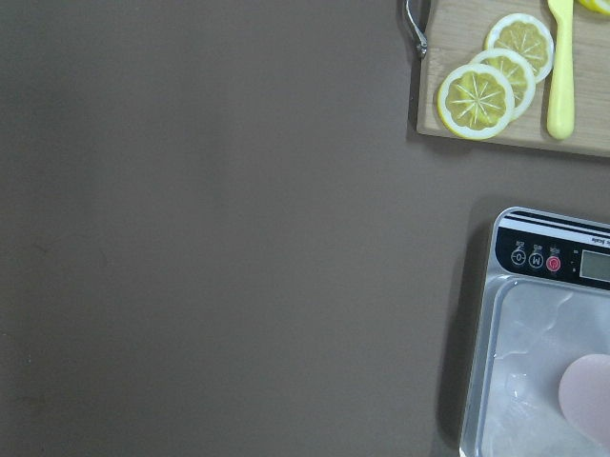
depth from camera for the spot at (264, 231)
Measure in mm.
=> 340 millimeters
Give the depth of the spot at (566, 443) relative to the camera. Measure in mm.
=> 320 millimeters
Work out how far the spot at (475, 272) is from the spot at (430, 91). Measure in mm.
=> 147 millimeters
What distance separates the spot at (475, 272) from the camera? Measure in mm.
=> 357 millimeters
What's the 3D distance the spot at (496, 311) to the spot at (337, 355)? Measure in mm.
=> 121 millimeters
